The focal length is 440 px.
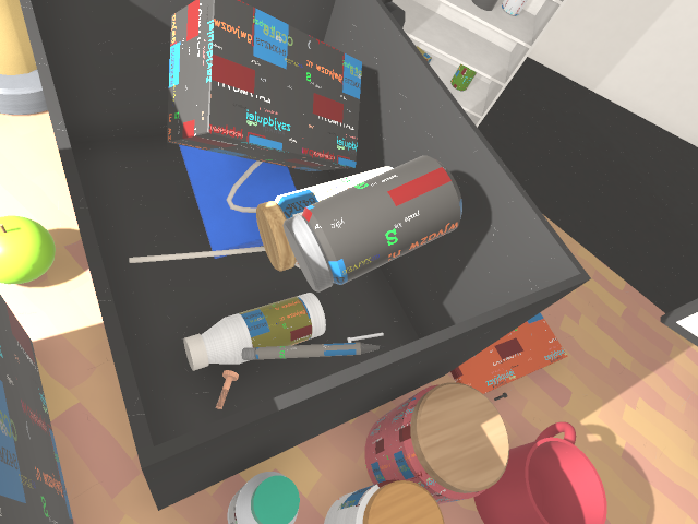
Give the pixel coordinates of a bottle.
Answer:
(265, 501)

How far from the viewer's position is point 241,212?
1.418 feet

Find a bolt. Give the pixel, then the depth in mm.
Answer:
(226, 388), 400 mm

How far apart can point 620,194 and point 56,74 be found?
8.923 ft

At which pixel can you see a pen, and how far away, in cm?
(308, 350), 38.6 cm

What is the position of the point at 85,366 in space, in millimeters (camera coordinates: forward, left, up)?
(386, 229, -90)

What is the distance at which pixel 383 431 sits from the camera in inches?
15.22

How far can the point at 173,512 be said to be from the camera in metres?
0.351

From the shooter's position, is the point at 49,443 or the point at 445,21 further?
the point at 445,21

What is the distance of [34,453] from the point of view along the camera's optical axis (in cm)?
27.4

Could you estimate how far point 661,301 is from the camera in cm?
208.9

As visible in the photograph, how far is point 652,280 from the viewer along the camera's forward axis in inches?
84.90

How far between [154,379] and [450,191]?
30.1 centimetres

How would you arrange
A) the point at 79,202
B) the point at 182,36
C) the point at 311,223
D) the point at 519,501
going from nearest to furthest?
the point at 79,202 → the point at 311,223 → the point at 182,36 → the point at 519,501

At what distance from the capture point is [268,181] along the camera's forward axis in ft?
1.471

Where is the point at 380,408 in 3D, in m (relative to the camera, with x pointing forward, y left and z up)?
(0.450, -0.031, -0.148)

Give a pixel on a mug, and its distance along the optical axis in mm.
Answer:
(551,484), 441 mm

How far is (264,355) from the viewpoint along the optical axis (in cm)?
38.7

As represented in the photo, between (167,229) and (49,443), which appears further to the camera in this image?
(167,229)

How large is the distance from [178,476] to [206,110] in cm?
23.9

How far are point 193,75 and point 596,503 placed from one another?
19.18 inches
